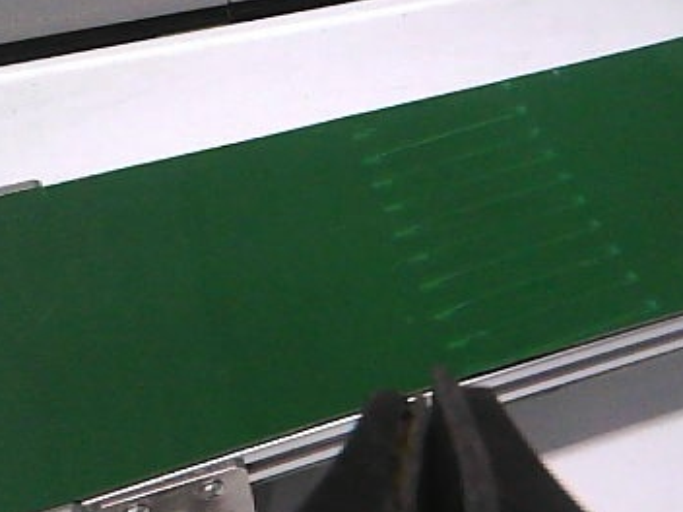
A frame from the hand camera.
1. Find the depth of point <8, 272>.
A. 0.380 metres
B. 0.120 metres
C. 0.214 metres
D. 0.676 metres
A
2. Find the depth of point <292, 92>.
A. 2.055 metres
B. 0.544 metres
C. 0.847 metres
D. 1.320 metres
B
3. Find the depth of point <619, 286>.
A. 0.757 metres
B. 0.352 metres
B
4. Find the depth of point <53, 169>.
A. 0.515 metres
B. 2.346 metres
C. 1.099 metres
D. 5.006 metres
A
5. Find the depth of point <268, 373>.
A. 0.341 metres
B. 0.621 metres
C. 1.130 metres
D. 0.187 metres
A
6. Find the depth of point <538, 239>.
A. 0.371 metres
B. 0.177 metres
A
